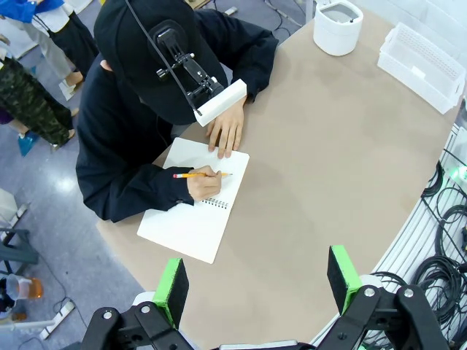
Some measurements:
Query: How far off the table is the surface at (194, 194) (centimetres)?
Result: 5.3
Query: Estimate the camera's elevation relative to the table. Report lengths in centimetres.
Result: 60.6
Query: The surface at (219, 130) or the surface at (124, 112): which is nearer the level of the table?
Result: surface at (219, 130)
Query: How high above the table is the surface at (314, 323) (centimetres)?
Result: 0.0
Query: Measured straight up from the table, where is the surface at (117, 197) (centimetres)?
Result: 7.5
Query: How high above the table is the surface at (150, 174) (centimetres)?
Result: 5.9
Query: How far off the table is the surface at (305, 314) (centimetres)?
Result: 0.0
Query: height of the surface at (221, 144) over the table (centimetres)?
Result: 1.9
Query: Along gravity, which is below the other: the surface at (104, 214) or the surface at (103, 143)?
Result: surface at (104, 214)
